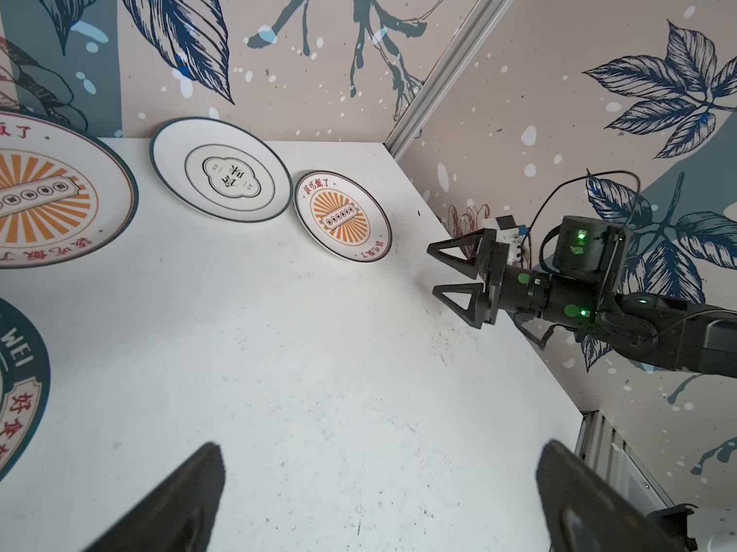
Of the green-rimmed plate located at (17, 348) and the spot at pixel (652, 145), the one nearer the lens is the green-rimmed plate located at (17, 348).
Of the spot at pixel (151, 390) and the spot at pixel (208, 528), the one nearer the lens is the spot at pixel (208, 528).
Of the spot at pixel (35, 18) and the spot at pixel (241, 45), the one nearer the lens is the spot at pixel (35, 18).
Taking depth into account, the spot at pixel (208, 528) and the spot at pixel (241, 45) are 50 cm apart.
